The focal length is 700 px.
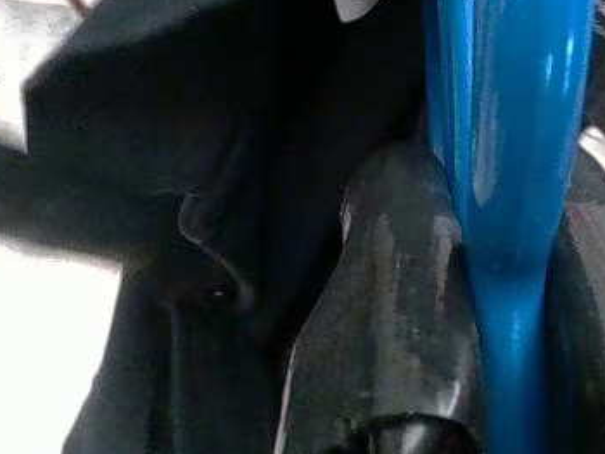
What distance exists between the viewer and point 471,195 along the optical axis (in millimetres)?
61

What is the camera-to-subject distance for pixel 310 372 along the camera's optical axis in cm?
6.0

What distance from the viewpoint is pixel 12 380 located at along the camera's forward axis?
84.7 centimetres

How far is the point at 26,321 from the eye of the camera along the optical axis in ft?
2.937

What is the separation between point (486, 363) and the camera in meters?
0.062

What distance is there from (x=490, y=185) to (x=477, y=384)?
0.017 meters

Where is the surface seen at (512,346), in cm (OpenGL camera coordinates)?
(1.9, -1.1, -6.2)

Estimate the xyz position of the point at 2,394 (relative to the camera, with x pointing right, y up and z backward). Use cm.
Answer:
(-34.0, -19.0, -83.5)

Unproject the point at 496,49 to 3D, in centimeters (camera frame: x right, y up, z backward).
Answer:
(1.6, 1.5, -5.6)

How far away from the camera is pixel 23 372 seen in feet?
2.804

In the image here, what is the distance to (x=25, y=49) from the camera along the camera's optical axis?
120.3 cm

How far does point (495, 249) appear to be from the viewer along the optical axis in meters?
0.061

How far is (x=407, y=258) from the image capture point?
0.205 feet

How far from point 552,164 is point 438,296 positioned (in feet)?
0.048
